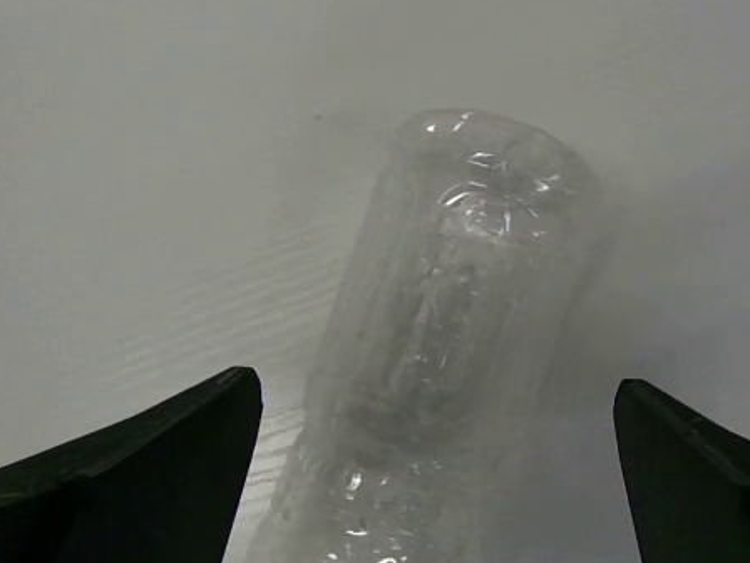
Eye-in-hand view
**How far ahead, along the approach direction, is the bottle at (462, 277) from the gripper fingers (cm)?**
7.0

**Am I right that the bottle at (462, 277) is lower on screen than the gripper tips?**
no

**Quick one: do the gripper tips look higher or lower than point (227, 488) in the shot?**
higher

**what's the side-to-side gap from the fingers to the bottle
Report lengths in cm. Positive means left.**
-0.6

